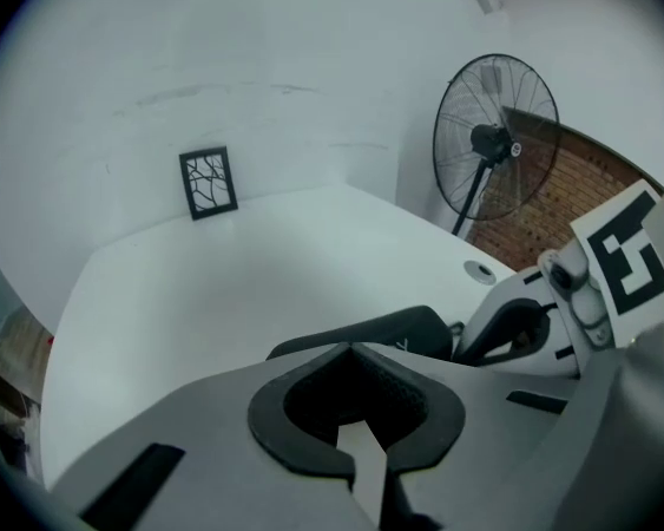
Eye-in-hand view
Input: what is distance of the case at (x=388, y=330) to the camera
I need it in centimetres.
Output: About 13.0 cm.
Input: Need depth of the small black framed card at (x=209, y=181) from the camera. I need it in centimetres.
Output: Roughly 34.8 cm.
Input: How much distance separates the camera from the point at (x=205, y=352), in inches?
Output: Roughly 6.2 in.
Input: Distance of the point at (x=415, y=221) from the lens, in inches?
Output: Somewhere near 15.9 in.
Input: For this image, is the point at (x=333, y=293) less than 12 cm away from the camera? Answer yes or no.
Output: No
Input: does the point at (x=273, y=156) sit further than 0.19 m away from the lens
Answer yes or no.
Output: Yes
